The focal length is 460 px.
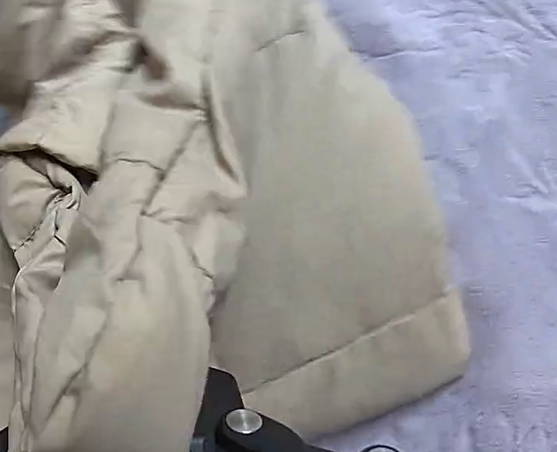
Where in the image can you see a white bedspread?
[527,45]

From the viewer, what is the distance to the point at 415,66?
19.8cm

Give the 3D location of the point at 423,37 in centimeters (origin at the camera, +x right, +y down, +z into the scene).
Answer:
(7.4, -8.6, 19.8)

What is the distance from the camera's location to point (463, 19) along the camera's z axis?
20.0 centimetres

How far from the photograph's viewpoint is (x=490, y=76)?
0.198 m

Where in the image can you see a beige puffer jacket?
(214, 127)

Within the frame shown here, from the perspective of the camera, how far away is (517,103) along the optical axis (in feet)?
0.631

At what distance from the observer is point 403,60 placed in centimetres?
20.2

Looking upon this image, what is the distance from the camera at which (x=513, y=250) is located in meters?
0.185

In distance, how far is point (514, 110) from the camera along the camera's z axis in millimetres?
192

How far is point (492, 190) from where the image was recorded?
0.629ft

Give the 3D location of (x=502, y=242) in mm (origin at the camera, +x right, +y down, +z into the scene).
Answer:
(101, 7, 187)
